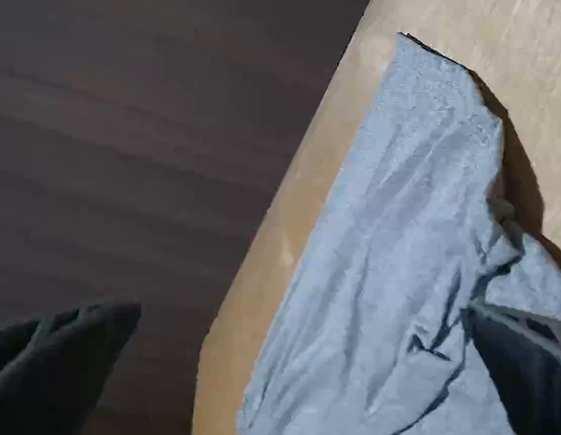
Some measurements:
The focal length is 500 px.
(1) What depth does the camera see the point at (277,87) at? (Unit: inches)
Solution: Maybe 44.7 in.
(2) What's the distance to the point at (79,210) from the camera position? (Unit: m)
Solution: Close to 1.409 m.
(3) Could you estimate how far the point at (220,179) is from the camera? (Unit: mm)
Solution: I'd estimate 1328 mm.
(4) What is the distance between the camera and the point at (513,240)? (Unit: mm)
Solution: About 207 mm from the camera.
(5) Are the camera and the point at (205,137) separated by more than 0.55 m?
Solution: Yes
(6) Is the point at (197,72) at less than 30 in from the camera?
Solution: No
